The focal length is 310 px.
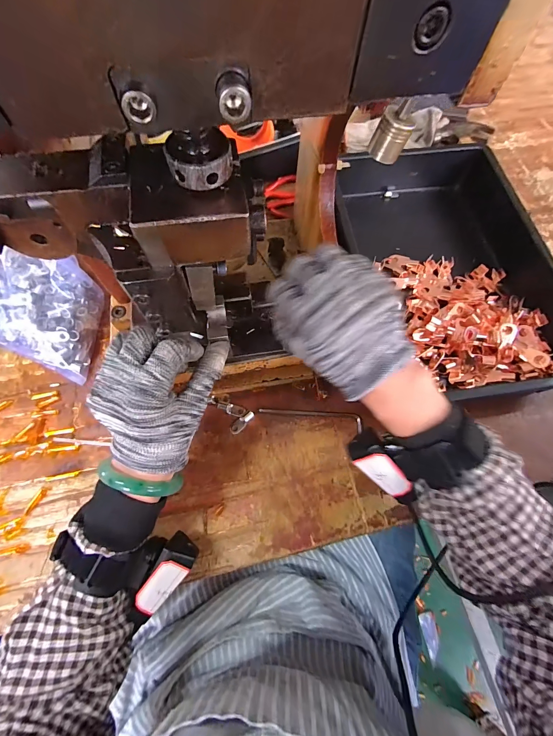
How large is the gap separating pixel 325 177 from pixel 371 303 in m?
0.17

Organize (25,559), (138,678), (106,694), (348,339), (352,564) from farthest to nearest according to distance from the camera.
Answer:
1. (352,564)
2. (138,678)
3. (25,559)
4. (106,694)
5. (348,339)

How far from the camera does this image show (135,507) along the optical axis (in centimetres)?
24.6

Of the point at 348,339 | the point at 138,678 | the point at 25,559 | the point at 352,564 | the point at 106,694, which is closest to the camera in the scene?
the point at 348,339

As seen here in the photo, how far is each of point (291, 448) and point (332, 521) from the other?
0.09 metres

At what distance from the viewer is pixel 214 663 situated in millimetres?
336

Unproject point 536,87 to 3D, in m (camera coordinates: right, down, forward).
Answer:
(0.519, -0.561, 0.619)

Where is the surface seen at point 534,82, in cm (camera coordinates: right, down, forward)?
(52.0, -57.7, 62.5)

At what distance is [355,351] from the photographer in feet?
0.71

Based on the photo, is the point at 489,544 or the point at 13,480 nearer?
the point at 489,544

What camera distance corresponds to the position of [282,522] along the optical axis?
0.32 metres

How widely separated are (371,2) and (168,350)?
0.604 feet

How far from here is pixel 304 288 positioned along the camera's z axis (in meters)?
0.21

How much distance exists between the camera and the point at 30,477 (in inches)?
13.17

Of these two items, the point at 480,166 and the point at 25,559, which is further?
the point at 480,166

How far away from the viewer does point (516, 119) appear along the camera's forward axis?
58.6 cm

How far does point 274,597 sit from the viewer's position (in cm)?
39.2

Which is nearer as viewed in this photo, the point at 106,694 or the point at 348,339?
the point at 348,339

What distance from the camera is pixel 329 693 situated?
317 millimetres

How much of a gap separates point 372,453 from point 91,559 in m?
0.24

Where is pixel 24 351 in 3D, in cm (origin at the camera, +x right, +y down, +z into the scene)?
(-29.2, -1.9, 36.0)

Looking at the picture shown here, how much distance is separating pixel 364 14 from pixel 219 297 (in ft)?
0.62

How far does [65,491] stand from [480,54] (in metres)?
0.44
